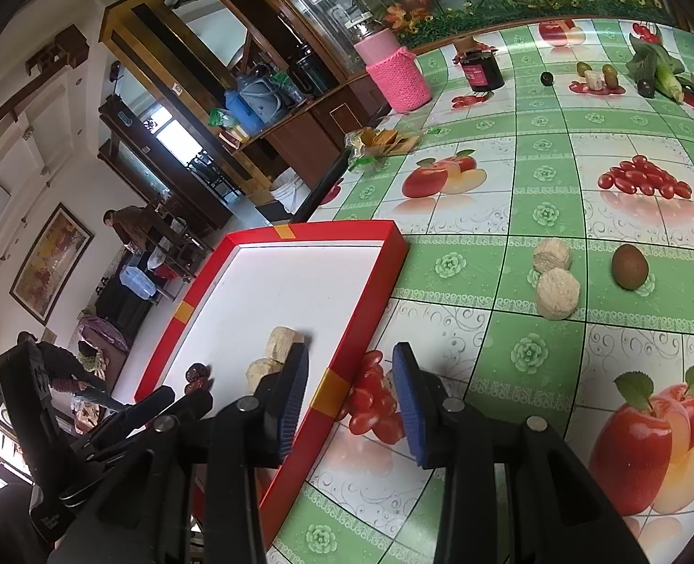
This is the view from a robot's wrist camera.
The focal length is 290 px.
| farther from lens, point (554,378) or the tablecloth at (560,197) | tablecloth at (560,197) |
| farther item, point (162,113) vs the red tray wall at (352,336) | point (162,113) |
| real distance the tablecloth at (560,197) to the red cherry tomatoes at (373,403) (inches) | 7.6 |
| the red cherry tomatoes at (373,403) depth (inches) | 6.3 |
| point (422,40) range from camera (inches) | 34.0 |
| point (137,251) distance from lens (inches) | 103.5 |
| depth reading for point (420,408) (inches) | 3.0 |
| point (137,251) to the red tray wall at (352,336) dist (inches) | 136.7 |
